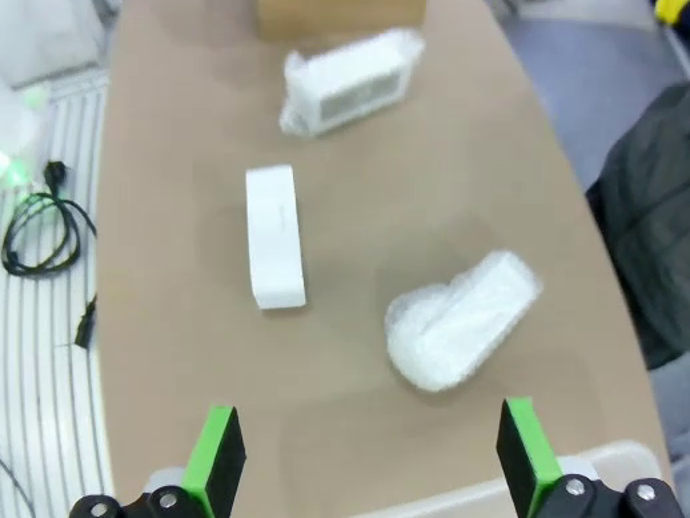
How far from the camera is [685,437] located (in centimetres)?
123.3

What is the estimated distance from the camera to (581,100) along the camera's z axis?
1.88m

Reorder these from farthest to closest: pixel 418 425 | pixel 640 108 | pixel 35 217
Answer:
1. pixel 640 108
2. pixel 35 217
3. pixel 418 425

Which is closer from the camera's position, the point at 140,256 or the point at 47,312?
the point at 140,256

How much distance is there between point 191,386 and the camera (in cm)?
46.2

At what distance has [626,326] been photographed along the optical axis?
501 millimetres

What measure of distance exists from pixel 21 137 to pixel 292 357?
63.9cm

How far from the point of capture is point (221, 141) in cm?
57.8

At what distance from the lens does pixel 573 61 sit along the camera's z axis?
197.9 cm

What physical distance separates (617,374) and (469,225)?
0.24 metres

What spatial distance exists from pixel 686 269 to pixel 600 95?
1727 millimetres

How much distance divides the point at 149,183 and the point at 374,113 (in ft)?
0.96

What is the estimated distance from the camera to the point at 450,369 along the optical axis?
0.40 metres

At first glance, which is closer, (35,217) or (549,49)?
(35,217)

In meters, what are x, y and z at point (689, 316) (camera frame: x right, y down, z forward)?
(0.475, 0.075, 0.552)

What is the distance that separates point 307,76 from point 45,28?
1657 millimetres

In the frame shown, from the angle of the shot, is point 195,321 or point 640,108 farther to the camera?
point 640,108

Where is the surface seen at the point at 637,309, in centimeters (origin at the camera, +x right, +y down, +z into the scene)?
(45.5, 7.6, 66.2)

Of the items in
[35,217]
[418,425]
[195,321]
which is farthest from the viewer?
[35,217]

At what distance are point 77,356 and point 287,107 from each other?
0.44 m

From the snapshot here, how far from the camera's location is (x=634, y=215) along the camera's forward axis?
609 mm

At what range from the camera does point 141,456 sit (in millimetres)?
431

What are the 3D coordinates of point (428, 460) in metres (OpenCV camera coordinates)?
(0.080, 0.195, 0.442)
